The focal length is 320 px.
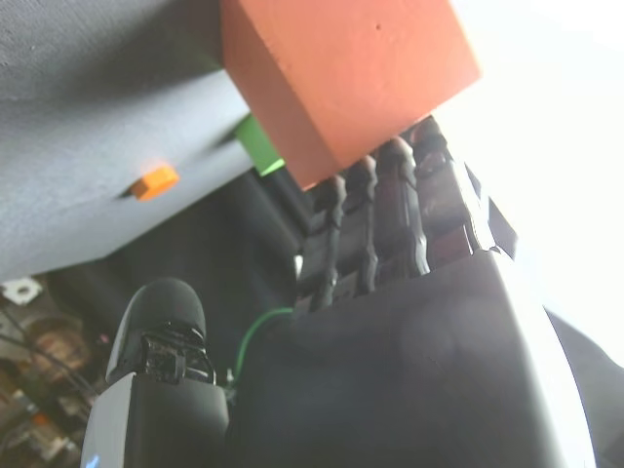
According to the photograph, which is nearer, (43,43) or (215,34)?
(43,43)

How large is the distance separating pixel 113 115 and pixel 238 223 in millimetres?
652

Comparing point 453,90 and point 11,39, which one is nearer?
point 11,39

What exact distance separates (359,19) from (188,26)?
0.088 metres

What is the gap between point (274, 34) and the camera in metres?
0.145

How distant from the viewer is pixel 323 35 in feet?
0.494

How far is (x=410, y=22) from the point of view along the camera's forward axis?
162 millimetres

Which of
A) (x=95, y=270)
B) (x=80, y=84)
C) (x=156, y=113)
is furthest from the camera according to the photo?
(x=95, y=270)

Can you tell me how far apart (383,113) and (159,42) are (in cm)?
12.0

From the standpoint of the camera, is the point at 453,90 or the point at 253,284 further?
the point at 253,284

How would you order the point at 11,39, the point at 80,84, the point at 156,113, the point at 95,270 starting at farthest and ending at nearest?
the point at 95,270 > the point at 156,113 > the point at 80,84 > the point at 11,39

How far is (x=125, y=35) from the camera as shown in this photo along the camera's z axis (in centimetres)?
14.3

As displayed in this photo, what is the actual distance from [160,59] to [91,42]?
46mm

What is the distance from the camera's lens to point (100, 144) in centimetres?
22.5

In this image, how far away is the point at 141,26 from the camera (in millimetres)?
144

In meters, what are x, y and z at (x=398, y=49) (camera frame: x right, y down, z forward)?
(0.032, -0.101, 0.161)

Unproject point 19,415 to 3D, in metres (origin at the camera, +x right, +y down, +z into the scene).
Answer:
(-1.668, 0.885, 1.642)

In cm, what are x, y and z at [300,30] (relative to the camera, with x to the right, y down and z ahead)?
(-1.5, -10.1, 14.8)

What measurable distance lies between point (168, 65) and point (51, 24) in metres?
0.076

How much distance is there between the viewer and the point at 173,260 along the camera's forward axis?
0.775m

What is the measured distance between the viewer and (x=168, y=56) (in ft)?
0.578

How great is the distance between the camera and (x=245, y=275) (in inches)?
33.09

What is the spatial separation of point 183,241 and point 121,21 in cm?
71.0
